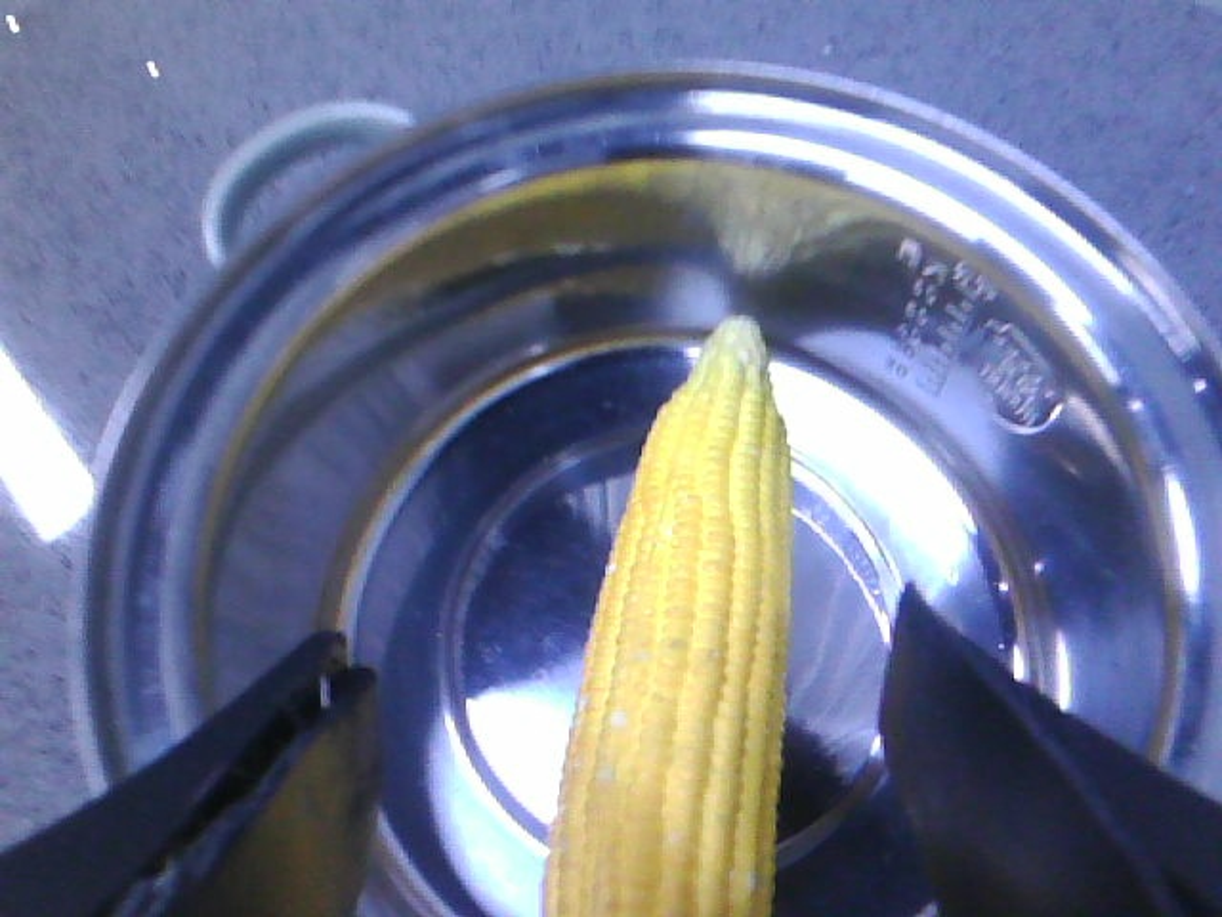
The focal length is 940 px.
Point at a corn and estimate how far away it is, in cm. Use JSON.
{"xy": [663, 830], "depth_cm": 19.3}
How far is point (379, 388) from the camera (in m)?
0.251
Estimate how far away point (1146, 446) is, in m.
0.196
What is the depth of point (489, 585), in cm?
29.0
